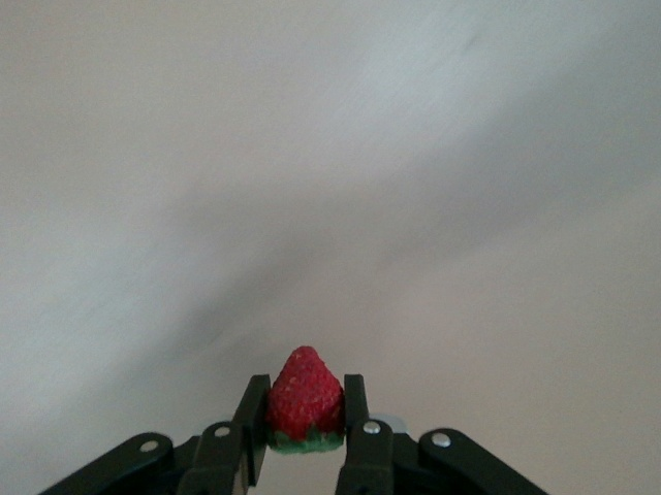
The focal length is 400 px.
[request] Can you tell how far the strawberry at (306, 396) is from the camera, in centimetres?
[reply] 13.6 cm
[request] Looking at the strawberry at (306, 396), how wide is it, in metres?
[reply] 0.026 m
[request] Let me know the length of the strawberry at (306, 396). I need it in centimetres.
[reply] 3.7 cm
